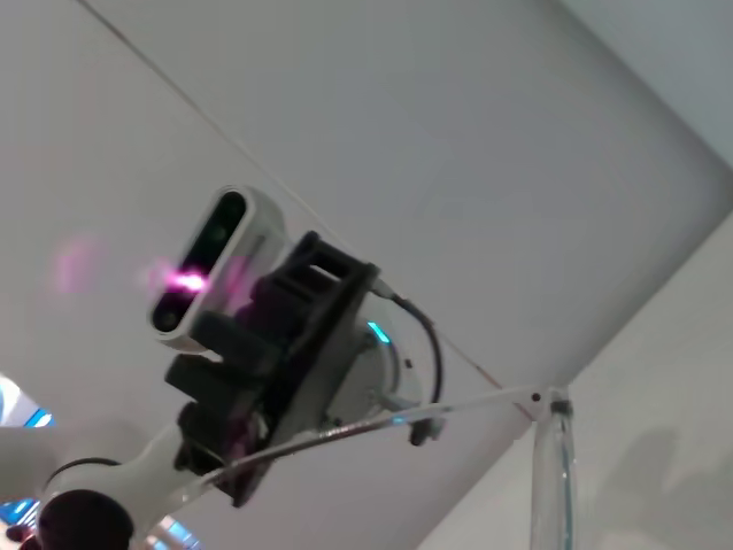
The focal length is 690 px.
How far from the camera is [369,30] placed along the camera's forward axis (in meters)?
0.755

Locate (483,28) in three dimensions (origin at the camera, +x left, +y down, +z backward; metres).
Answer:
(-0.127, -0.269, -0.762)

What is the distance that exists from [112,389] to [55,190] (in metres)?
0.229

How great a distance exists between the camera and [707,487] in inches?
19.59

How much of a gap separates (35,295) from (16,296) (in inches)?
0.77

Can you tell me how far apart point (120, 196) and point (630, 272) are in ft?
1.901

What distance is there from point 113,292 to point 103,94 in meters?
0.213

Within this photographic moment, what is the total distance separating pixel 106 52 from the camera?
0.744m

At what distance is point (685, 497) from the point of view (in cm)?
50.8

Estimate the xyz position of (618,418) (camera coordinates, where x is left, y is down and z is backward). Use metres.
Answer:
(-0.243, 0.139, -0.673)

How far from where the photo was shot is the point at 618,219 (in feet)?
2.613

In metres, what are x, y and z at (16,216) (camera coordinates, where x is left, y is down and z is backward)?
(0.377, -0.063, -0.762)

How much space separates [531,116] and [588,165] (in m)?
0.087

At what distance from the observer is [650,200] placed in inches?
31.31

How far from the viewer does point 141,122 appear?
29.72 inches

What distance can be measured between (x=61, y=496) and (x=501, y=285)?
544mm

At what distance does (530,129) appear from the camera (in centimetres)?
77.9

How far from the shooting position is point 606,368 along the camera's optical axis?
770 mm
